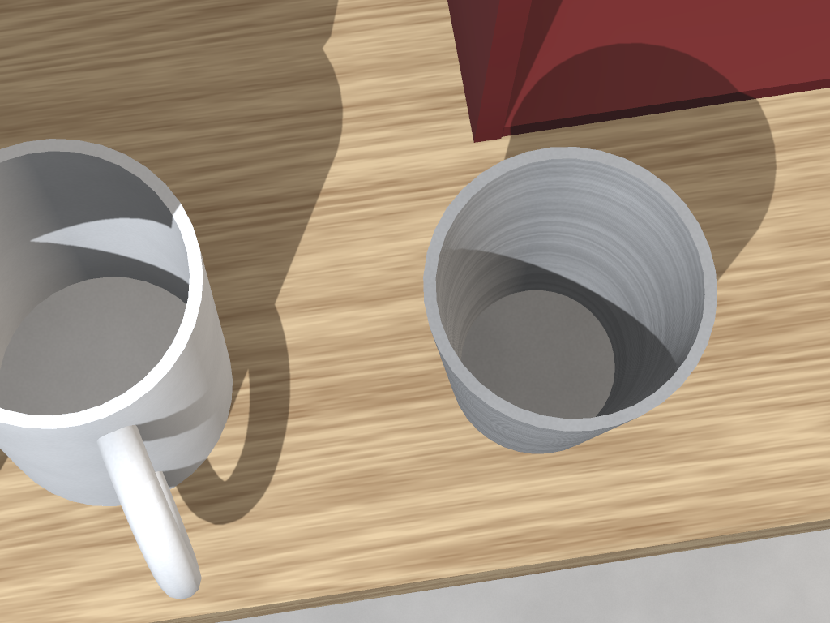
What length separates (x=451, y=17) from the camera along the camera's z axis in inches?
22.23

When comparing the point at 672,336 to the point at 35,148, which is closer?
the point at 35,148

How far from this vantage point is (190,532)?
52.5cm

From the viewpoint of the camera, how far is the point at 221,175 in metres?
0.55

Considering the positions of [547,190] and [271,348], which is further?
[271,348]

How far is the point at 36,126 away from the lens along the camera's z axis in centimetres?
55.3

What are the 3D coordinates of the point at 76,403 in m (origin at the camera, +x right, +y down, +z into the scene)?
(-0.094, 0.025, 0.529)

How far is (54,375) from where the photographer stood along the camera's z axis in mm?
531

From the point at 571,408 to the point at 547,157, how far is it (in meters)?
0.10

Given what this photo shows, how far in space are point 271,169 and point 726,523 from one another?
164 mm

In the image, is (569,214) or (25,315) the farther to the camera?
(25,315)

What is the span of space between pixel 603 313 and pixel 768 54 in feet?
0.31

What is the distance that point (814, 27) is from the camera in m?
0.56

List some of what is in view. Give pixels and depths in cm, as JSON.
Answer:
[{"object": "mug", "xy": [104, 337], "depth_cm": 53.4}]

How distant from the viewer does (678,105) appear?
0.56m

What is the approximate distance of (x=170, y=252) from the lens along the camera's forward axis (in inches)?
19.13

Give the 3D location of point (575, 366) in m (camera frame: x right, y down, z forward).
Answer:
(0.045, 0.015, 0.536)
